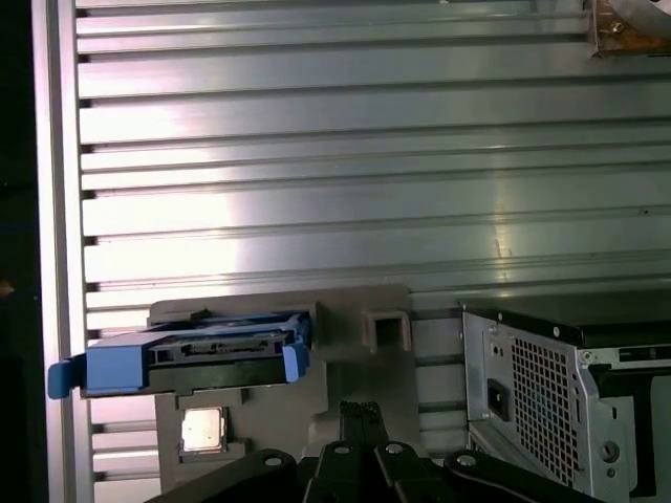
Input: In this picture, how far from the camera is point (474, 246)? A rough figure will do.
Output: Its depth is about 36 cm.
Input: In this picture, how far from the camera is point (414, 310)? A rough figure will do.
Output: Its depth is about 35 cm.
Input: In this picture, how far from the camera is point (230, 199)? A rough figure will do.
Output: Its depth is about 35 cm.
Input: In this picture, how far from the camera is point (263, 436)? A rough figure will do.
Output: Its depth is about 34 cm.
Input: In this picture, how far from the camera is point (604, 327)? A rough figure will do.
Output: Its depth is about 19 cm.
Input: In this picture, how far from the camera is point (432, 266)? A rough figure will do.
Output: Its depth is about 35 cm.
